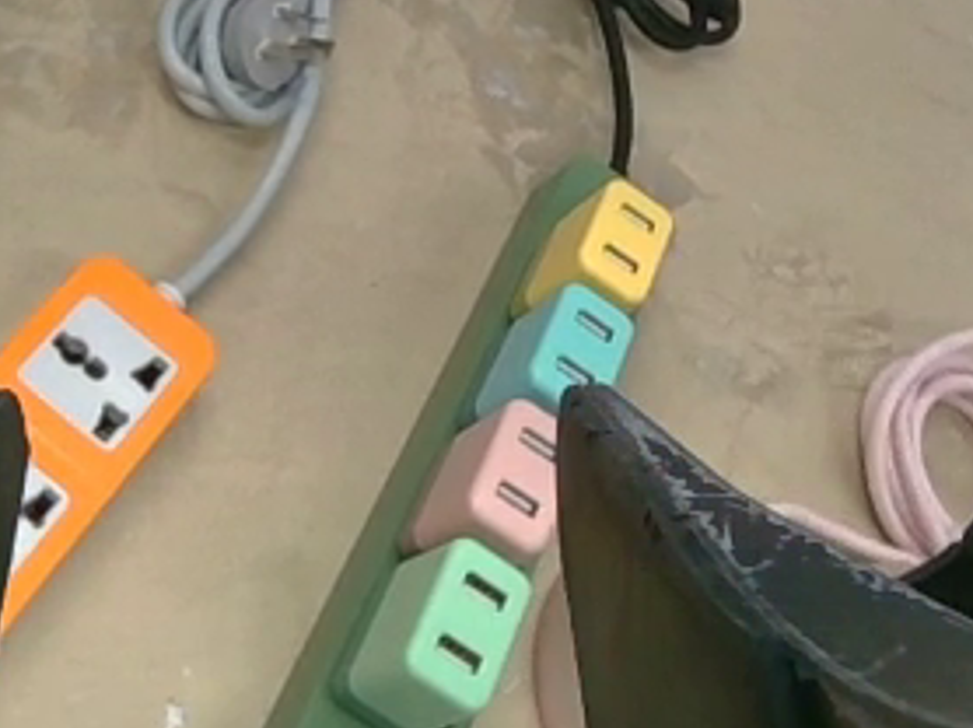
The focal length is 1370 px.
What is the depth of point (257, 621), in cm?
39.4
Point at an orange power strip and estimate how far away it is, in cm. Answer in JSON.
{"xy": [103, 369], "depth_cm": 37.7}
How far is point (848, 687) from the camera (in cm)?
7.0
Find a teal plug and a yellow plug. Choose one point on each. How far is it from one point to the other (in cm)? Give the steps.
Teal plug: pixel (568, 341), depth ≈ 38.9 cm
Yellow plug: pixel (607, 246), depth ≈ 41.3 cm
Difference in the image plane ≈ 3.0 cm
Depth difference = 41.3 - 38.9 = 2.4 cm
Total distance = √(difference in the image plane² + depth difference²) = √(3.0² + 2.4²) = 3.8 cm
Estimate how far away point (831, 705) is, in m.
0.07
